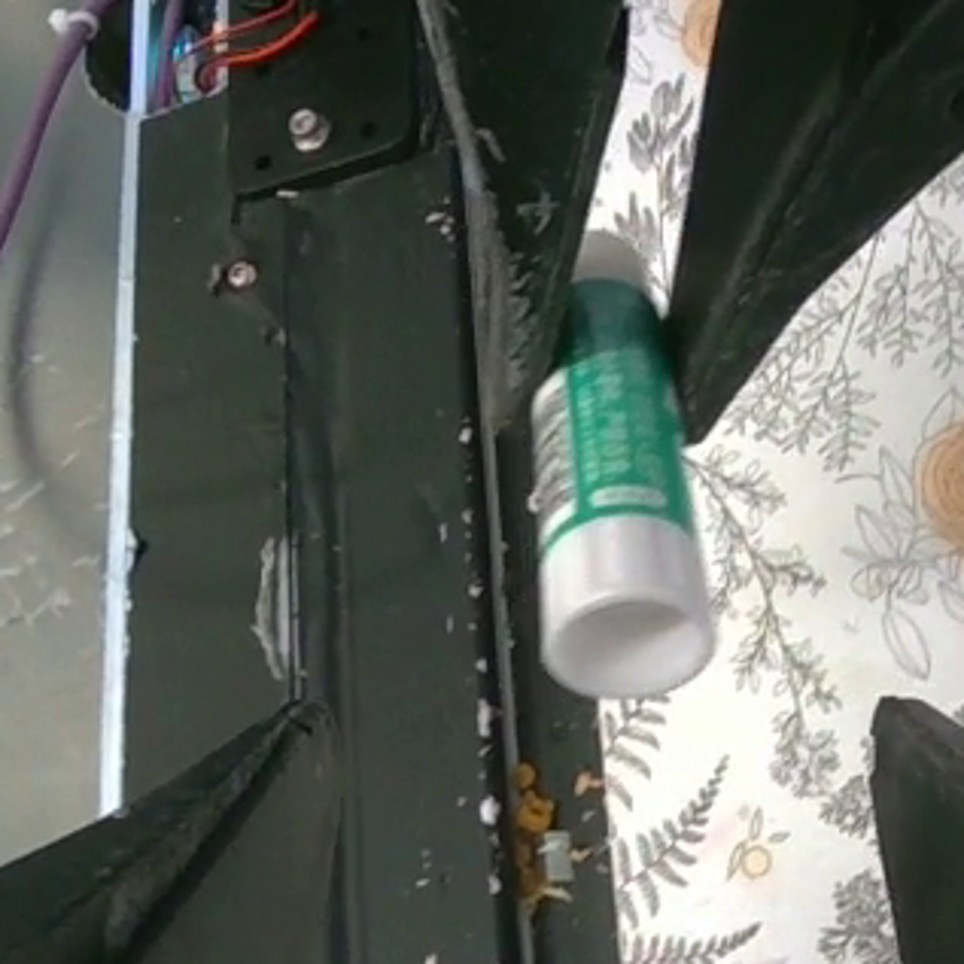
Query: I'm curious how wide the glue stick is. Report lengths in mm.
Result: 18 mm.
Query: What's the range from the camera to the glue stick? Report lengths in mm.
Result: 145 mm.
